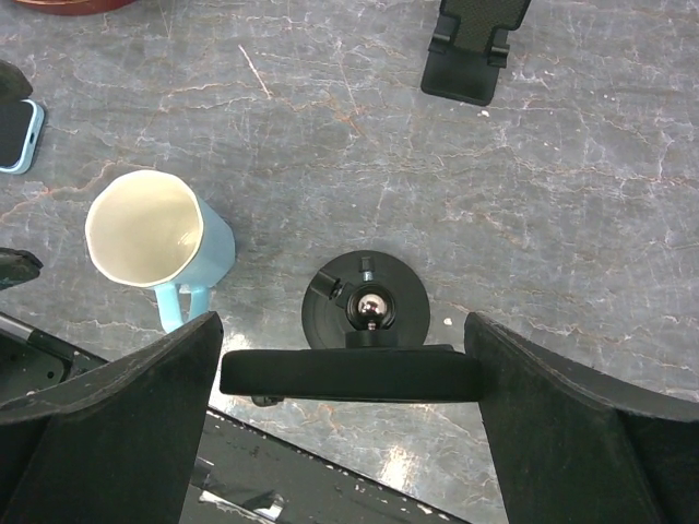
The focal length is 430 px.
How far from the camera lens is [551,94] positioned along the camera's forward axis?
41.0 cm

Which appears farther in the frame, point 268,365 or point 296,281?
point 296,281

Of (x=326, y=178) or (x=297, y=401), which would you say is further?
(x=326, y=178)

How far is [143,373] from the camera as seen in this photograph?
0.306 feet

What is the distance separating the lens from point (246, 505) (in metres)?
0.360

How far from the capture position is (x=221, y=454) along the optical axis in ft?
1.210

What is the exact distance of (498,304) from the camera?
1.250 ft

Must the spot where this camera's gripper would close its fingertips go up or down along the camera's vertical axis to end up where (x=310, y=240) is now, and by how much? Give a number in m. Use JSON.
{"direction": "up", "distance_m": 0.041}

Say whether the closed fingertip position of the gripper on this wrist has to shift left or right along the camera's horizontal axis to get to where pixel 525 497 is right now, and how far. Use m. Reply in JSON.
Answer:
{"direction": "right", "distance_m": 0.044}

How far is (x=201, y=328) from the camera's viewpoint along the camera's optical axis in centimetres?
13.0

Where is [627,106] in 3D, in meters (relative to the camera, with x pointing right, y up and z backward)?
(0.268, 0.150, -0.405)

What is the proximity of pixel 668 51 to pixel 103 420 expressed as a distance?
1.783 ft

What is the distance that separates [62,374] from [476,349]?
1.281 feet

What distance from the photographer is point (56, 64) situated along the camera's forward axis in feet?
1.435

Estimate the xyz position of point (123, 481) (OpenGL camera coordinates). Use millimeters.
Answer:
(-45, -44, -84)

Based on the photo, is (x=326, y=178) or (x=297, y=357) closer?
(x=297, y=357)

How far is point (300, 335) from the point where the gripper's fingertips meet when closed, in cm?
24.2

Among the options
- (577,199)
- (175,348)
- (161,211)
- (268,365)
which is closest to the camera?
(175,348)

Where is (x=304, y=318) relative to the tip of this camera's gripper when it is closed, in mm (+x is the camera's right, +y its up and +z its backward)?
(-37, -28, -231)

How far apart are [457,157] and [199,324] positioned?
1.093 feet

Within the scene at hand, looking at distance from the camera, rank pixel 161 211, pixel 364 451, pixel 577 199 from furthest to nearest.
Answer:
1. pixel 577 199
2. pixel 364 451
3. pixel 161 211

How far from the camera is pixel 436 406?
36.9cm

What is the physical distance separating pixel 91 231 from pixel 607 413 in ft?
1.025

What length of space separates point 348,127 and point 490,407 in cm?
34.1

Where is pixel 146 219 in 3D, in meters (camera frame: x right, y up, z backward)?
(-0.154, 0.033, -0.326)

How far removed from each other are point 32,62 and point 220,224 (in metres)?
0.307

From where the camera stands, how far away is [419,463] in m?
0.363
